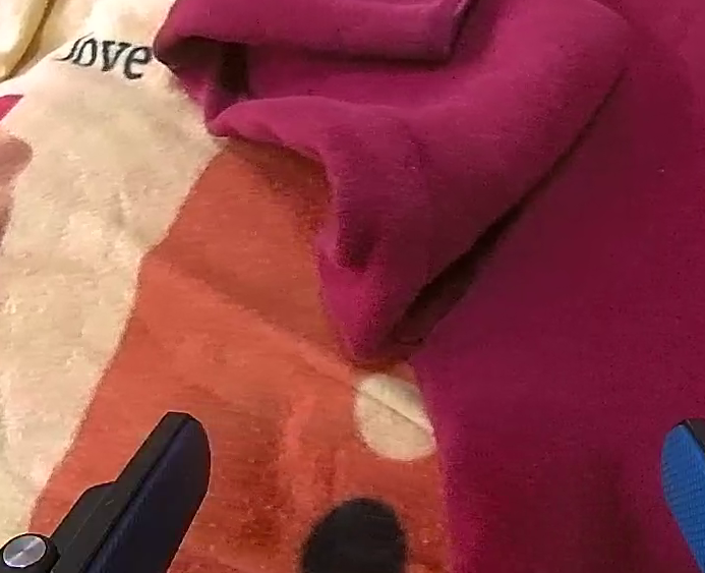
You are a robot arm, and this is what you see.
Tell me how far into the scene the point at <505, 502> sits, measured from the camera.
Approx. 14.9 cm.
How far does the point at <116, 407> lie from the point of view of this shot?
Approx. 17.8 cm.
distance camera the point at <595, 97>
Approx. 18.0 cm.
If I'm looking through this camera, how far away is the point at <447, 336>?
Approx. 17.2 cm.
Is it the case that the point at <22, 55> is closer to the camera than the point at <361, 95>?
No.
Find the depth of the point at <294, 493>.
Approx. 16.9 cm.
